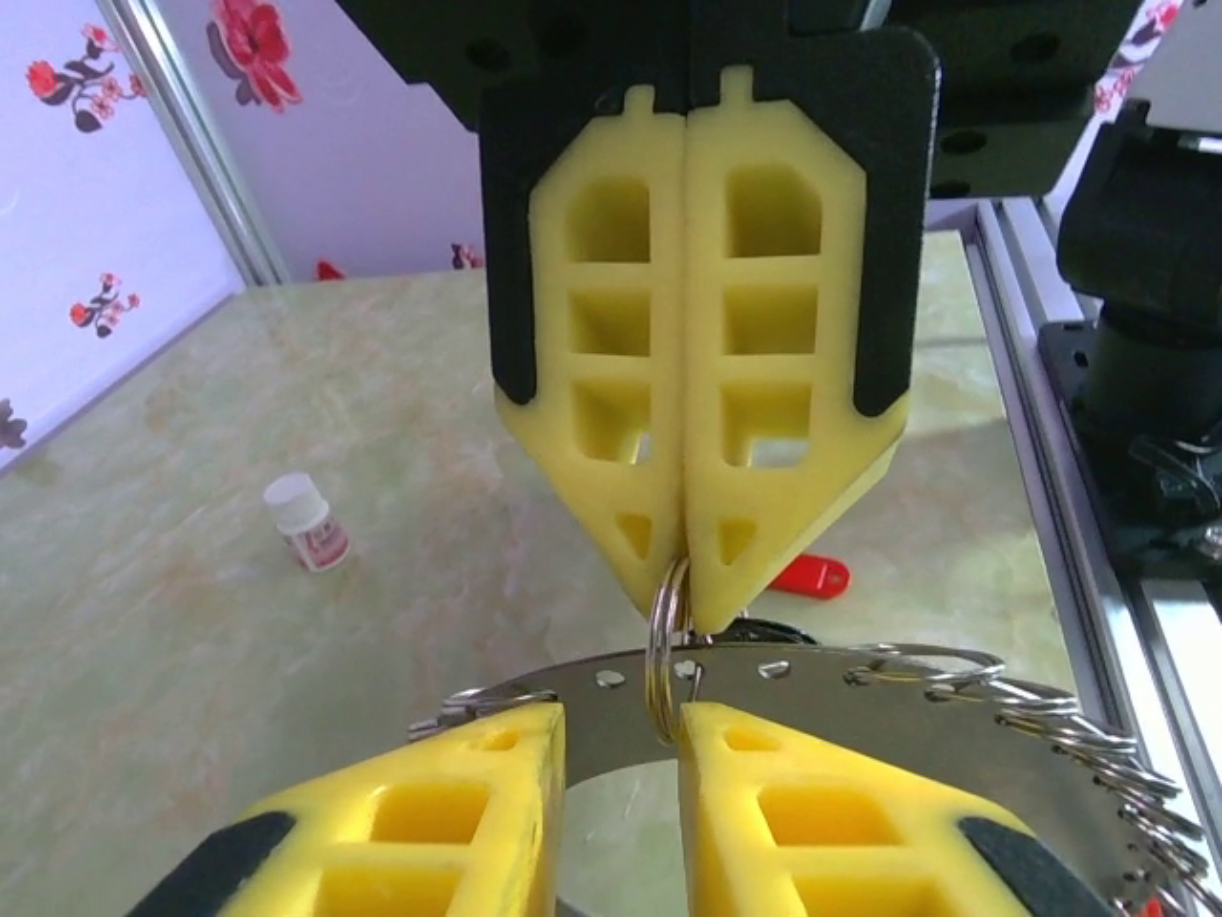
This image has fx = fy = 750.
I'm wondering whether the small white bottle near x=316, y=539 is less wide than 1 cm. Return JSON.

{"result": false}

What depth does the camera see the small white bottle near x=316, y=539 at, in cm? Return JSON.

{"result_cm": 40.2}

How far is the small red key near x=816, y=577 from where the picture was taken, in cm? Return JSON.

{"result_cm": 33.7}

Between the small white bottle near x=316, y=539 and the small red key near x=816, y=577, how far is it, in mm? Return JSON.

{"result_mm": 259}

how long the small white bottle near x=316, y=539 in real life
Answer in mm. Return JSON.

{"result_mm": 56}

